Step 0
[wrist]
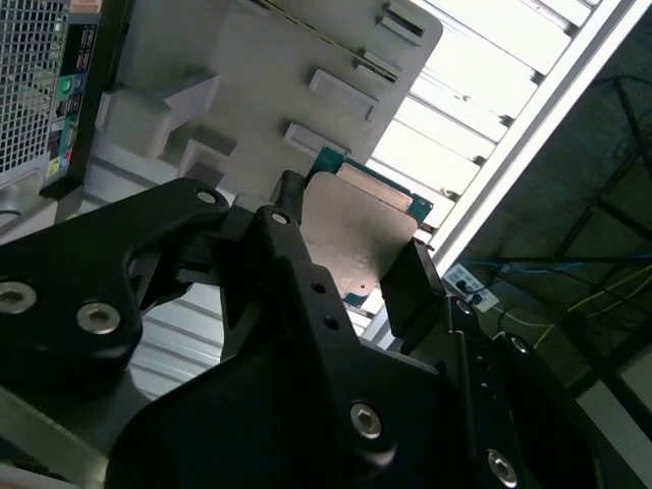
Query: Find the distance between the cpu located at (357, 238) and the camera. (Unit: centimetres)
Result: 14.7 centimeters.
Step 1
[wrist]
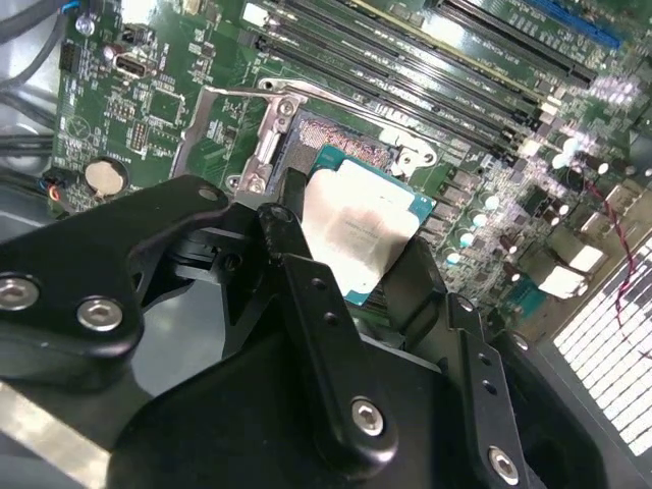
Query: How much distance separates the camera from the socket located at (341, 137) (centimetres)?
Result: 21.8 centimeters.
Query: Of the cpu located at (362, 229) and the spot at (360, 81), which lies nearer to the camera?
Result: The cpu located at (362, 229).
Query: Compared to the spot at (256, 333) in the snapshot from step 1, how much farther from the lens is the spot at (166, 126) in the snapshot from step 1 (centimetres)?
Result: 12.3 centimeters.
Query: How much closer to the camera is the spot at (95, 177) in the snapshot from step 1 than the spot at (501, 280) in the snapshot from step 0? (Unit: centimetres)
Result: 109.9 centimeters.
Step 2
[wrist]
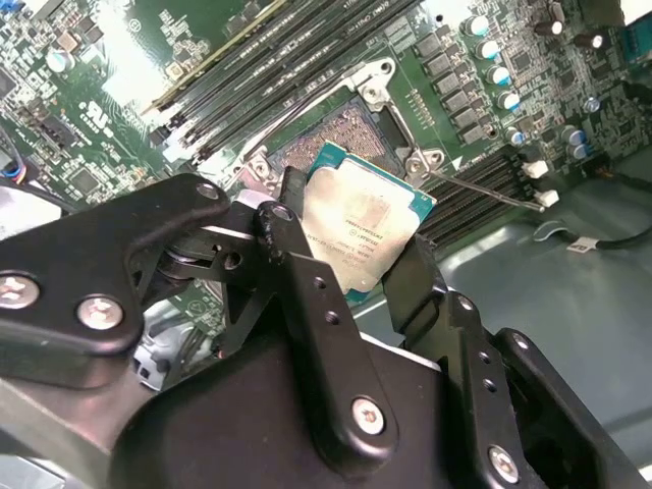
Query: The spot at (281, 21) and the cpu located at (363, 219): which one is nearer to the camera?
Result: The cpu located at (363, 219).
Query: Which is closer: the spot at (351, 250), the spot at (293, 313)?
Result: The spot at (293, 313).
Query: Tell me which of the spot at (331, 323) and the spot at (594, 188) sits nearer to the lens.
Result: The spot at (331, 323).
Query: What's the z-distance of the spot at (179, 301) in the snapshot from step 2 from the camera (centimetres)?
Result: 27.0 centimeters.
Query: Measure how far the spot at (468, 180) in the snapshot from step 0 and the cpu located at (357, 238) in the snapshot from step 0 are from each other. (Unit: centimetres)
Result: 26.3 centimeters.
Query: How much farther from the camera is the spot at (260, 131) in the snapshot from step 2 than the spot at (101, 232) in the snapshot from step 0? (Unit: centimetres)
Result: 13.9 centimeters.
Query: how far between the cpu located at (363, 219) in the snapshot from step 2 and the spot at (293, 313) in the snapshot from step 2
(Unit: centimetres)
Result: 7.1 centimeters.
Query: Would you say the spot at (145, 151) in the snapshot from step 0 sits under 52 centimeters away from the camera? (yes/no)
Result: Yes.
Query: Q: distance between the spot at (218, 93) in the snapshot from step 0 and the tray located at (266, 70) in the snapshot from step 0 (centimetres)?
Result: 4.4 centimeters.
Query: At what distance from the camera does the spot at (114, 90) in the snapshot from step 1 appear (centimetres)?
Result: 20.5 centimeters.
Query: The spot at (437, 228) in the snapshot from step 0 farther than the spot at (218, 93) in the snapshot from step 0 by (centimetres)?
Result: 6.6 centimeters.
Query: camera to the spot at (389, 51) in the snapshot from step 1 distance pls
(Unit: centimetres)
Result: 19.7 centimeters.
